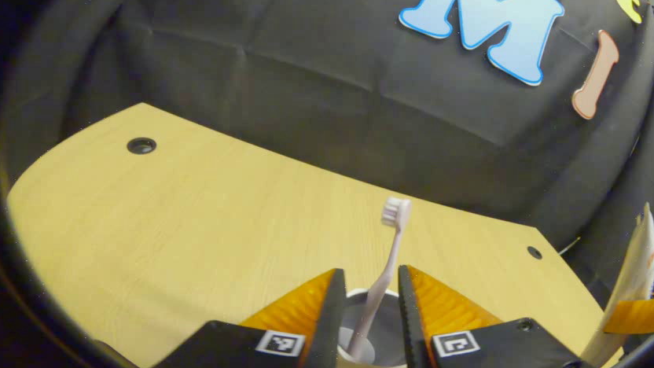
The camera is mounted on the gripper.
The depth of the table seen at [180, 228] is 27 centimeters.
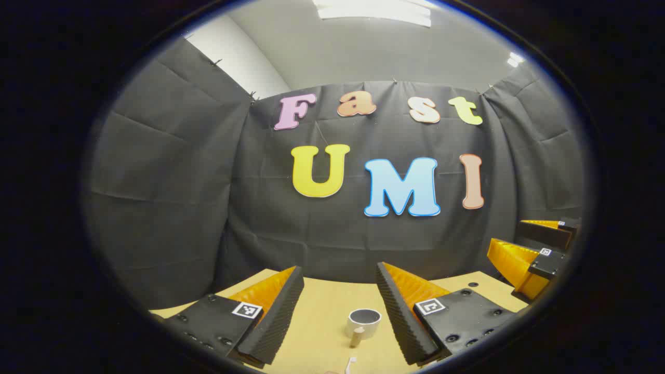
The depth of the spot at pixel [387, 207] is 62 centimeters.
